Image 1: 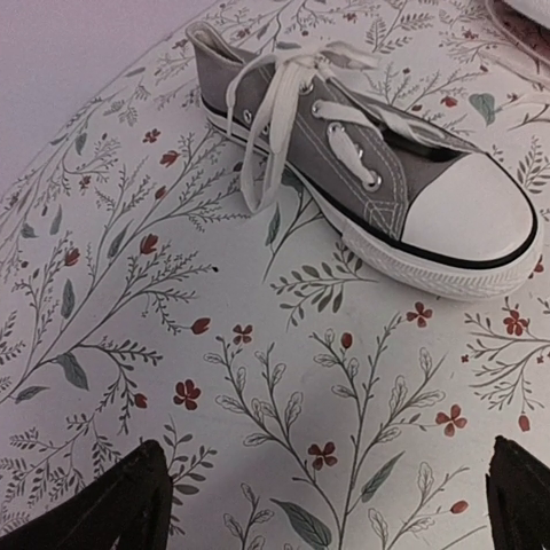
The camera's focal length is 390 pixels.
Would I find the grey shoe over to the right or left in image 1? right
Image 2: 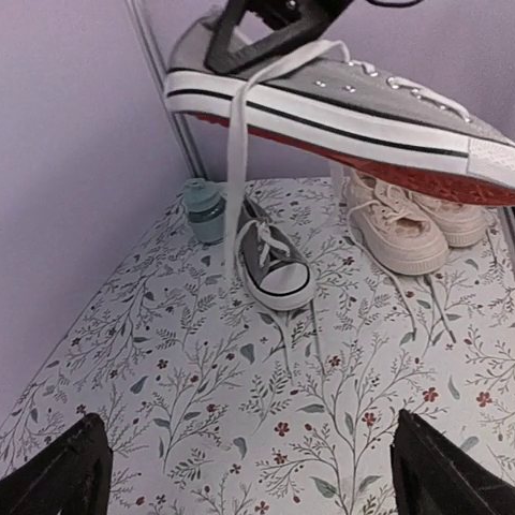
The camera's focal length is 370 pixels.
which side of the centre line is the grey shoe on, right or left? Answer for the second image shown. right
